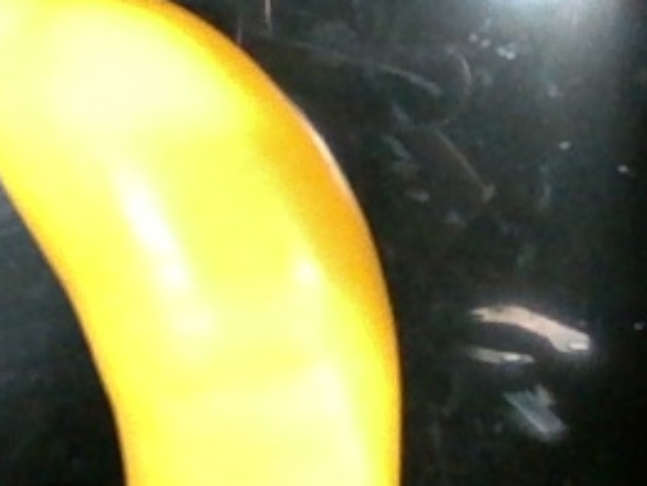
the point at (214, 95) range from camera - 12 cm
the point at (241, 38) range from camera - 14 cm
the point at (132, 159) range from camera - 11 cm
